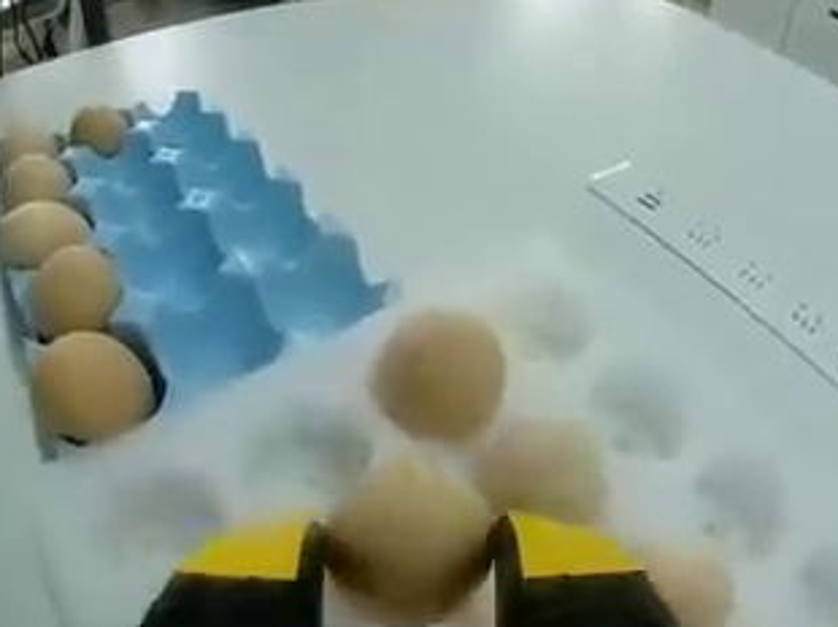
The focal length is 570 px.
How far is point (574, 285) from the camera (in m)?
0.230
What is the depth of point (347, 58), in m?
0.481
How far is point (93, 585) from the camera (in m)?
0.123
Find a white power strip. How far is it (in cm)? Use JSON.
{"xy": [704, 236], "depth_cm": 31.4}
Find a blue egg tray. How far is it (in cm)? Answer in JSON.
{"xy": [233, 277], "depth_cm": 21.6}
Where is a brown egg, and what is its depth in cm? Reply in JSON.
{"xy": [439, 377], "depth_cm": 17.1}
